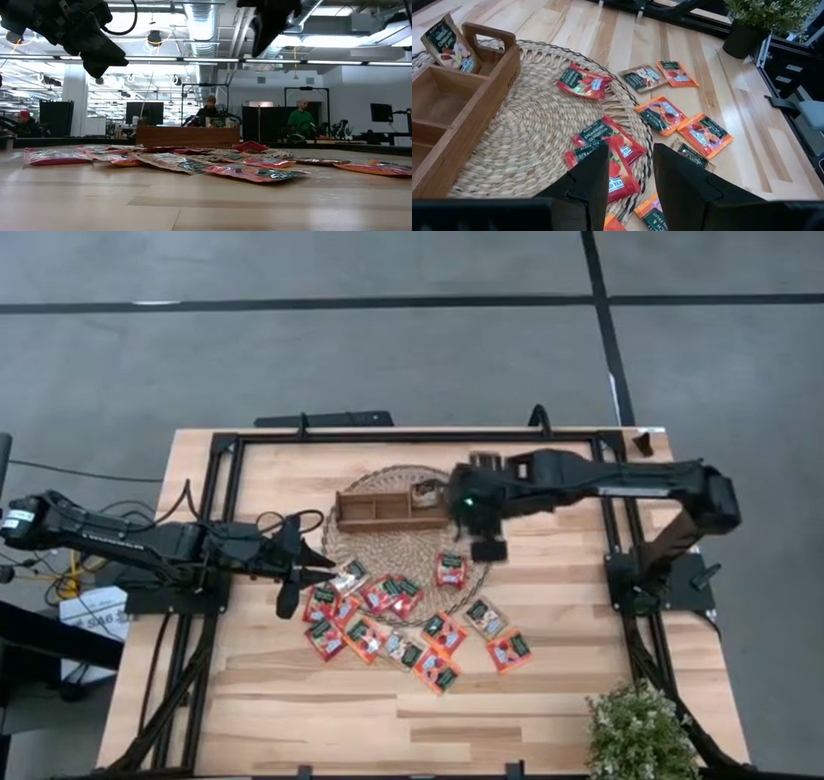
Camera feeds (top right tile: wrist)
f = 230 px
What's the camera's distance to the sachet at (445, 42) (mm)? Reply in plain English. Approximately 271 millimeters.
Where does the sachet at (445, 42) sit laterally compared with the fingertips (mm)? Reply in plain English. Roughly 207 millimeters left.
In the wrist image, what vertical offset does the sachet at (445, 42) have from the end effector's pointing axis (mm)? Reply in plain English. That's 44 millimeters up, gripper frame.
